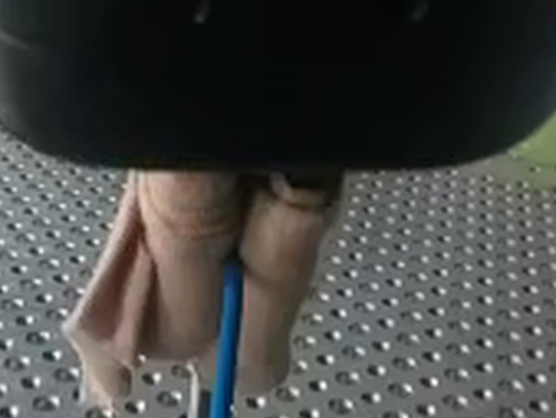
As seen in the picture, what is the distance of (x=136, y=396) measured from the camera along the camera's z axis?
0.356 meters

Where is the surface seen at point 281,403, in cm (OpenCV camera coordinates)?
(0.1, 7.1, 36.6)

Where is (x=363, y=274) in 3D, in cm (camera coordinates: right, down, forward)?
(3.9, 3.1, 47.0)

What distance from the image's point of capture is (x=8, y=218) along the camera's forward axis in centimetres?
48.0

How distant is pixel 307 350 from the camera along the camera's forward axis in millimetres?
401

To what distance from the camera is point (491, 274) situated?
1.600 feet

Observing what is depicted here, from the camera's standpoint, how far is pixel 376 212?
54.4cm

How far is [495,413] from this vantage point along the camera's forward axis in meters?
0.380

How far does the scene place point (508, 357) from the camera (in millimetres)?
420

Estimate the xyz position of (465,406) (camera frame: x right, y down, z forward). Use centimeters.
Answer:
(7.0, 7.4, 38.1)

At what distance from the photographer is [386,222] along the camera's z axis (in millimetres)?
533

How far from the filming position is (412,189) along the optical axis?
580 mm
